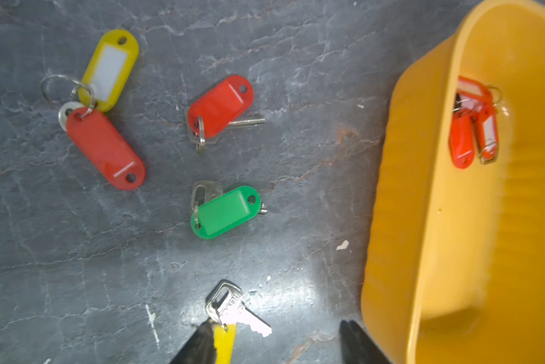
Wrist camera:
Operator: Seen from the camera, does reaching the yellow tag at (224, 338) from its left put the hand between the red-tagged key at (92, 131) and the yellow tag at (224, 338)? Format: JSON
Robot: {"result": "yes"}
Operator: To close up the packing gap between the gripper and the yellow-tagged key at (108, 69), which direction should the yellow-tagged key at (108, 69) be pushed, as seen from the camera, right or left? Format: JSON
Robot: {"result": "right"}
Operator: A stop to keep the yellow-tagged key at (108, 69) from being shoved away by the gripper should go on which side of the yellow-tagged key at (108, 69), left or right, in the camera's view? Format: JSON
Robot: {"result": "left"}
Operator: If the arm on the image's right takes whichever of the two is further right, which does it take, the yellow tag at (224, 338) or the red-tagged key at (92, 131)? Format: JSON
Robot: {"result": "the yellow tag"}
